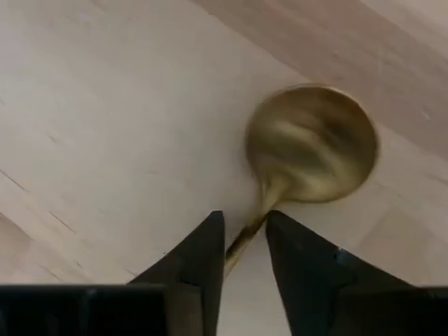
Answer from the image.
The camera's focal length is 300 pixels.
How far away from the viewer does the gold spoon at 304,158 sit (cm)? 10.0cm
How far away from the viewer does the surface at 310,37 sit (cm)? 9.4cm
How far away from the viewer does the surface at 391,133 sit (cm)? 9.6cm
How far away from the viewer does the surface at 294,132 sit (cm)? 9.9cm
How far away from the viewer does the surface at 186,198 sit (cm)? 10.8cm
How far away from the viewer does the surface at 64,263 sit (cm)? 11.9cm
